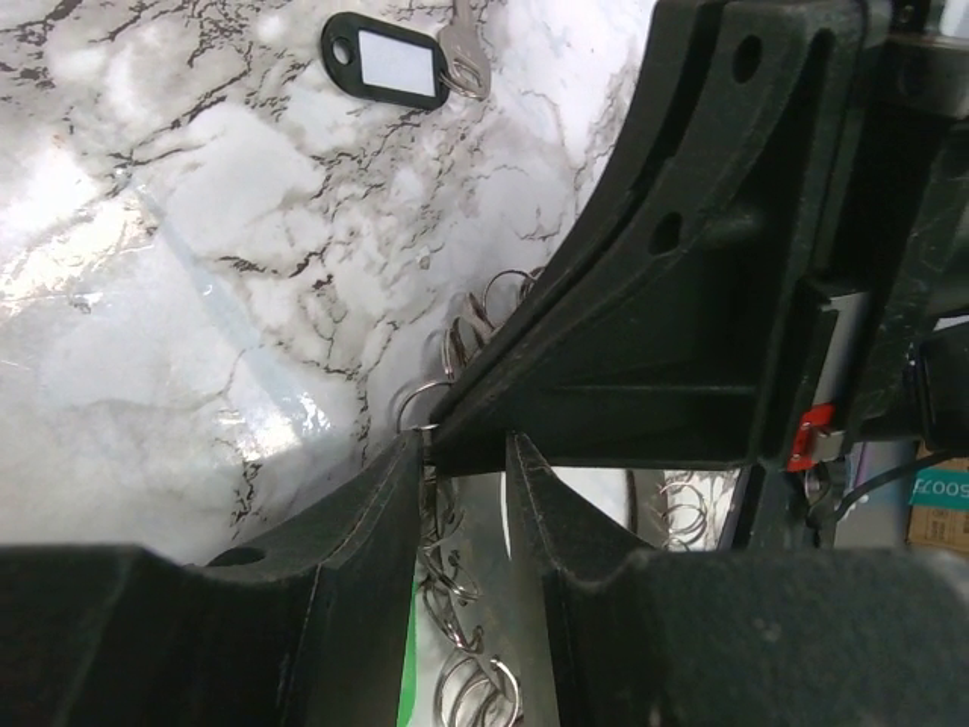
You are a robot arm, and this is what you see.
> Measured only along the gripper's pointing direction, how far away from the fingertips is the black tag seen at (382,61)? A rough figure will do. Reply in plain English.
Looking down the gripper's axis, the fingertips are behind the black tag seen at (382,61) by 4 in.
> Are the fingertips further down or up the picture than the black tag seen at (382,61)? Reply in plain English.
In the picture, the fingertips appear further down.
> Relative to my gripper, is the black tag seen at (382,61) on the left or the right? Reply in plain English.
With respect to the fingers, the black tag seen at (382,61) is located on the left.
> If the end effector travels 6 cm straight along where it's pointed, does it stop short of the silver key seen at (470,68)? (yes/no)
Yes
